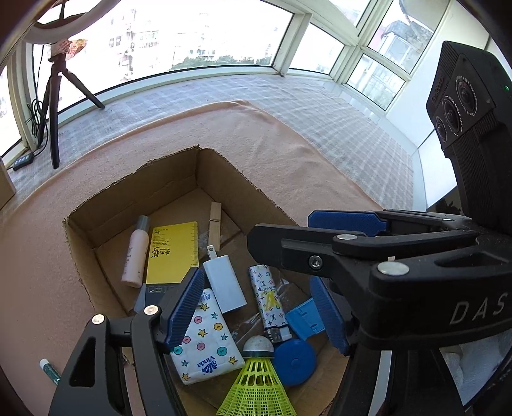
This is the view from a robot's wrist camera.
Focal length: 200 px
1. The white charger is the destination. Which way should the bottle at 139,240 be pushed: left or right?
right
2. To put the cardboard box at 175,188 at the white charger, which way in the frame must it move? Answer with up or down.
down
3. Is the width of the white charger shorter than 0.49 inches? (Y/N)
N
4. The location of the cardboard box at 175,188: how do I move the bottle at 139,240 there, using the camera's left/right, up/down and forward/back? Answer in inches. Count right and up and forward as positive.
[0.7, 2.2, 1.9]
